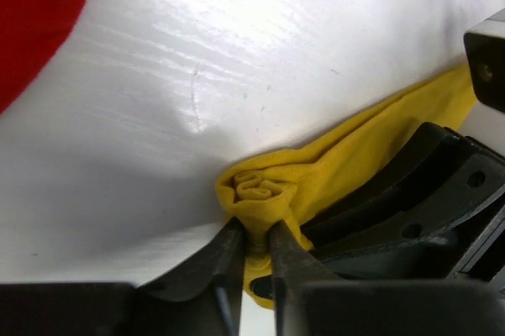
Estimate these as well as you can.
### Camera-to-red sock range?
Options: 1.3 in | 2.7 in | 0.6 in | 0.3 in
2.7 in

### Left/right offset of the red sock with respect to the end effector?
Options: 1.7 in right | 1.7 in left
1.7 in left

